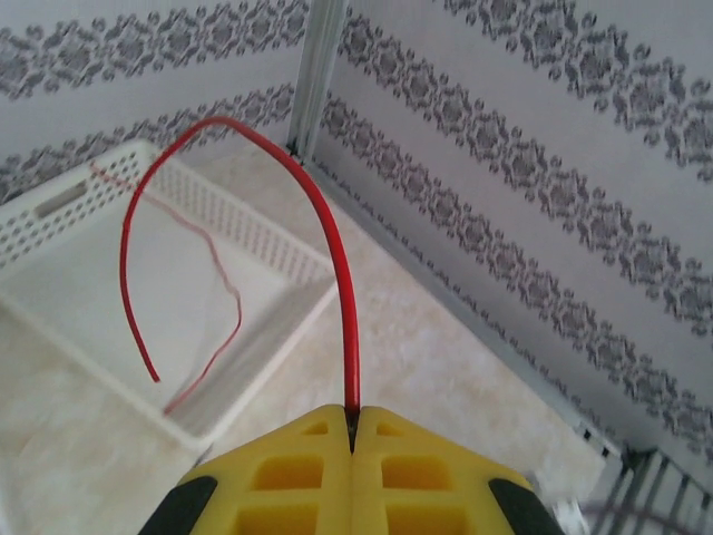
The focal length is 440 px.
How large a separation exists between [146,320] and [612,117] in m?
0.56

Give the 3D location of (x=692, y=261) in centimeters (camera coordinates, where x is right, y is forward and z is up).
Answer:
(36.2, 45.7, 1.0)

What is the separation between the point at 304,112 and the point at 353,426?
71.9 centimetres

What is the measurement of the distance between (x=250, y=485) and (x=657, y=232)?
53.8cm

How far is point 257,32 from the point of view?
59.3 cm

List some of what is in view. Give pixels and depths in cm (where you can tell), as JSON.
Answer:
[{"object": "red wire", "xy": [335, 240]}, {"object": "white basket", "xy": [261, 240], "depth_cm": 56.7}, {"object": "thinner red lead", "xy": [240, 310], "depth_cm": 54.8}]

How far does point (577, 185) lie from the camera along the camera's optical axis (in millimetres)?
506

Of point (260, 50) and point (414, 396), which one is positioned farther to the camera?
point (260, 50)

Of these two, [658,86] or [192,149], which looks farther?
[192,149]

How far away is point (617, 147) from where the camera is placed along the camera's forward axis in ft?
1.50

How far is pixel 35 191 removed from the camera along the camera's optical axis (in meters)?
0.48

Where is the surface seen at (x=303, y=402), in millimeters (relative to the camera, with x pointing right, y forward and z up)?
(-52, 504, -151)

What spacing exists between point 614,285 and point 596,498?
0.26 m

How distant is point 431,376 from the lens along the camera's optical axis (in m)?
0.57

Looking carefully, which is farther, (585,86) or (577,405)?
(577,405)

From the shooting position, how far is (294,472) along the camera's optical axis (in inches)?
2.88

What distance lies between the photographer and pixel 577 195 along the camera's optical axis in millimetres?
511

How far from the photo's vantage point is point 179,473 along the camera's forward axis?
1.410 feet
